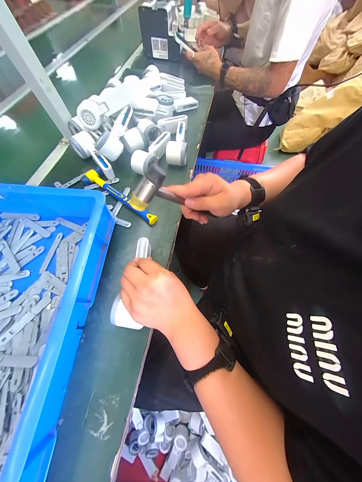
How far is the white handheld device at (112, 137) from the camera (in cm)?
41.7
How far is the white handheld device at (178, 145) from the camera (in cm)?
46.5
